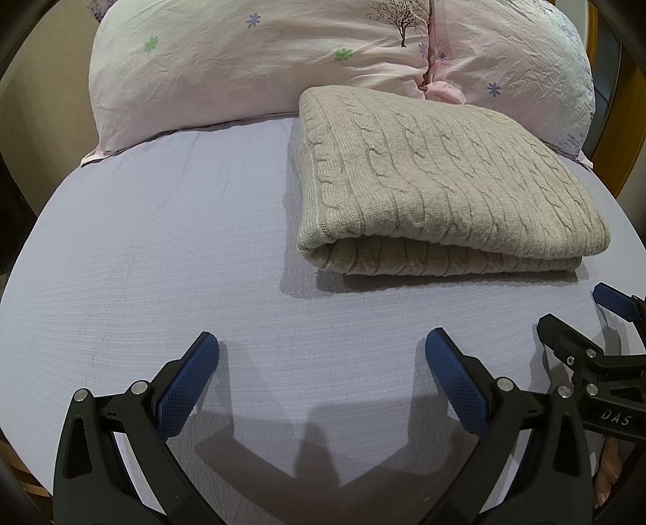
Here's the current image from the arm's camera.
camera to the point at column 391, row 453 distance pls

7.9 cm

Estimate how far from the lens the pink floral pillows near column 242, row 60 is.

20.5 cm

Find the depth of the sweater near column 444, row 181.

10.7 cm

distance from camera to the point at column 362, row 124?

12.5 cm

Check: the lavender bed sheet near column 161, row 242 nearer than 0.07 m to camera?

No

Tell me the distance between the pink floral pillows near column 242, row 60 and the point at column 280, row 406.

32.4 cm

